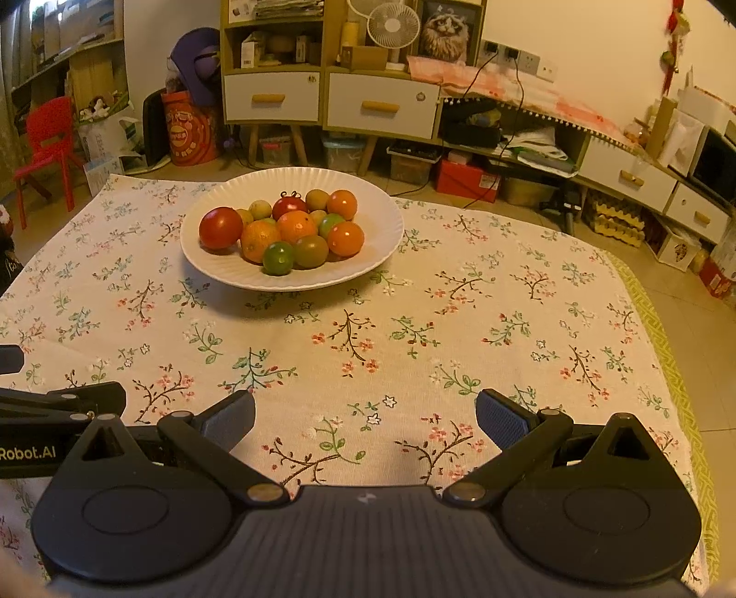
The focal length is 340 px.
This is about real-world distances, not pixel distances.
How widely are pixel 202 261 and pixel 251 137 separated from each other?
110.8 cm

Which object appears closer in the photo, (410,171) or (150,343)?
(150,343)

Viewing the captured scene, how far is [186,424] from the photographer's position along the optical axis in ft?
0.26

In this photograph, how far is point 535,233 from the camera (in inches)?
15.22

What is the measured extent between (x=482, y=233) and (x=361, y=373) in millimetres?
231

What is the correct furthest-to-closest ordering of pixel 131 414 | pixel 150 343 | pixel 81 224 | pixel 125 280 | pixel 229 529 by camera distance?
pixel 81 224 > pixel 125 280 > pixel 150 343 > pixel 131 414 > pixel 229 529

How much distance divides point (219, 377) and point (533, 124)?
1.23m

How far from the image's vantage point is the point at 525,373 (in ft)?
0.79

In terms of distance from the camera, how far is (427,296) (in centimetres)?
29.7

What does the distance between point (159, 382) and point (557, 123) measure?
1.33m

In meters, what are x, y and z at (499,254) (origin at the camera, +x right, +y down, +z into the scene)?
(0.143, -0.063, 0.343)

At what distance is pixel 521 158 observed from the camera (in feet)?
3.15

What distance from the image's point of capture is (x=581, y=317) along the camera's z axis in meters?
0.29

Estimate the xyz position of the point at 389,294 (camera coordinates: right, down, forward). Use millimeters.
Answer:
(21, -17, 297)

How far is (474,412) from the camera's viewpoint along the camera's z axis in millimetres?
217

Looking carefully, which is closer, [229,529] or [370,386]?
[229,529]

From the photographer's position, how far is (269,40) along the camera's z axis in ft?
3.00
